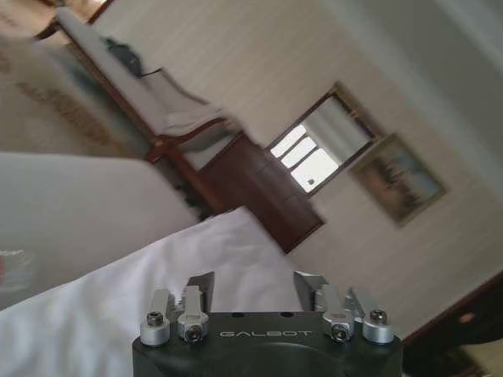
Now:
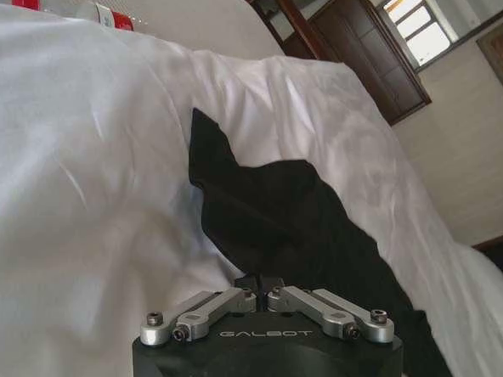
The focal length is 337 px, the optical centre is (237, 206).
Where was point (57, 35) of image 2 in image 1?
out of view
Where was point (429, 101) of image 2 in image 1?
[323, 222]
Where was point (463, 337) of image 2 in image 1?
out of view
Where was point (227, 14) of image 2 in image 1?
[124, 186]
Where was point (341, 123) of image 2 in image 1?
[231, 296]
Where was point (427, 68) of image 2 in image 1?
[316, 193]
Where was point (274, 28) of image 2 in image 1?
[182, 166]
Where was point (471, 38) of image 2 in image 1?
[346, 168]
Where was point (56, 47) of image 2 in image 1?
out of view
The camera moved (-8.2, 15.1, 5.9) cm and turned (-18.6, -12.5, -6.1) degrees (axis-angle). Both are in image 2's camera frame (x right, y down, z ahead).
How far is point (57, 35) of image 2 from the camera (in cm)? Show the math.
In image 1: out of view, so can't triangulate
Depth ≈ 20.3 cm
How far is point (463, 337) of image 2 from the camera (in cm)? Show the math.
In image 1: out of view, so can't triangulate
Depth ≈ 71.2 cm
